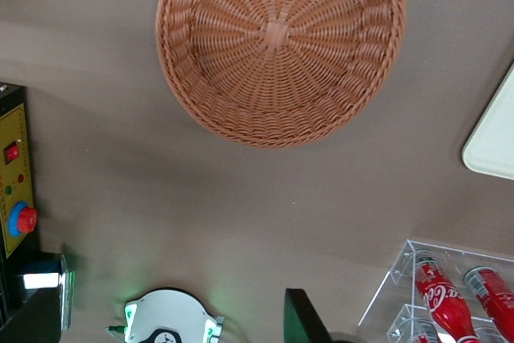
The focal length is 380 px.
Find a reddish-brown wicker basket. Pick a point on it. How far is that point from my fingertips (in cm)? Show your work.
Where the fingertips would meet: pixel (175, 294), depth ≈ 16.3 cm
Reddish-brown wicker basket: pixel (281, 24), depth ≈ 49.0 cm
Ahead = object depth − fingertip depth = 49.0 − 16.3 = 32.7 cm
Right of the fingertips ≈ 11.2 cm
Down from the fingertips ≈ -24.2 cm
Straight-line distance = √(ahead² + right² + down²) = √(32.7² + 11.2² + (-24.2)²) = 42.2 cm
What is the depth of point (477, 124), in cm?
53.8
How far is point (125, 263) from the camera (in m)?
0.73
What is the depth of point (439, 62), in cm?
50.5
